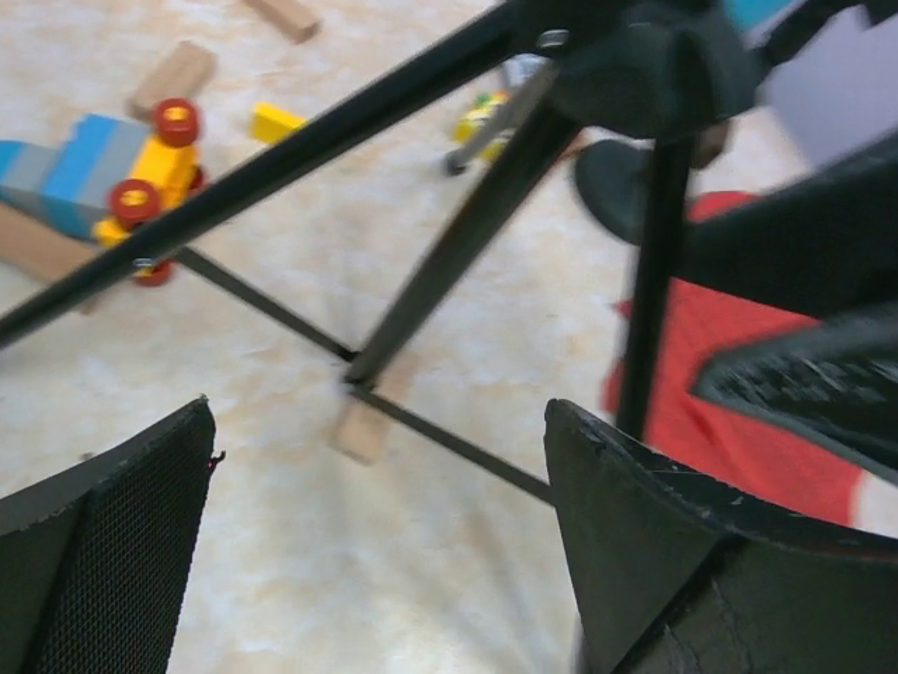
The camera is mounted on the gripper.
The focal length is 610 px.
the wooden block at 9,238 lateral offset relative to the gripper (meters; count right as positive): -0.191
the colourful toy vehicle at 96,186 lateral offset relative to the gripper (meters; positive means right): -0.150
the yellow brick at 272,122 fingertip range (meters): 0.314
forward gap from the fingertips along the gripper's axis to the colourful toy vehicle at 96,186 (meters): 0.184
the wooden block at 9,238 ahead of fingertips along the tool axis (meters): 0.156
